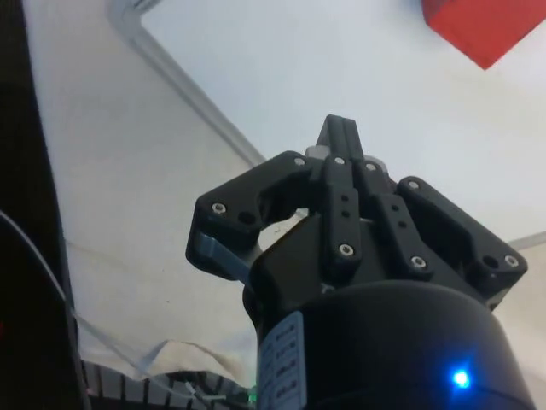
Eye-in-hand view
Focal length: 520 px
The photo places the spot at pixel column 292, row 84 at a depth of 39.6 cm.
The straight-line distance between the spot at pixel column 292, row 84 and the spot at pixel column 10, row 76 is 120.8 cm.
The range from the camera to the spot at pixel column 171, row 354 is 76.3 cm.
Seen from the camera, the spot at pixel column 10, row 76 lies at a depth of 135.1 cm.
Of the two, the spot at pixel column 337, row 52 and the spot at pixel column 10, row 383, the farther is the spot at pixel column 10, row 383.
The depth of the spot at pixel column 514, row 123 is 41.1 cm.
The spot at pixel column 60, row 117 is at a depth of 44.1 cm.
